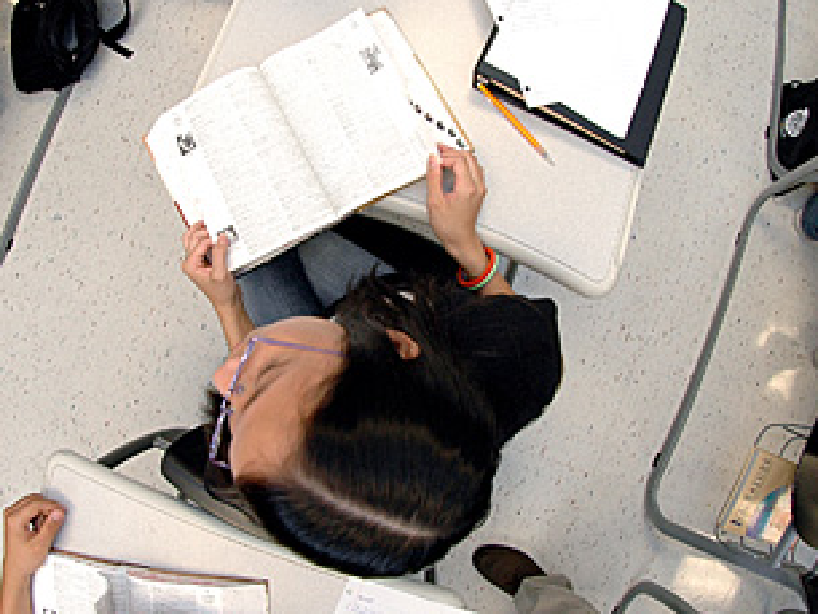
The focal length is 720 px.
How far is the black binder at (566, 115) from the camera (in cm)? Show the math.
Opposite edges: (490, 30), (662, 109)
Physical span parallel to the image plane ≈ 28.3 cm
Span in pixels = sqrt((662 - 490)^2 + (109 - 30)^2) = 189 px
Depth = focal length * physical span / span in pixels = 720 * 28.3 / 189 = 107.8 cm
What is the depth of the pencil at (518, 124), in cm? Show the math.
Opposite edges: (478, 83), (553, 164)
Physical span parallel to the image plane ≈ 16.8 cm
Span in pixels = sqrt((553 - 478)^2 + (164 - 83)^2) = 110 px
Depth = focal length * physical span / span in pixels = 720 * 16.8 / 110 = 110.0 cm
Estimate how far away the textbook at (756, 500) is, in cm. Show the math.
Opposite edges: (783, 457), (742, 545)
Physical span parallel to the image plane ≈ 22.5 cm
Span in pixels = sqrt((783 - 742)^2 + (545 - 457)^2) = 97 px
Depth = focal length * physical span / span in pixels = 720 * 22.5 / 97 = 167.0 cm
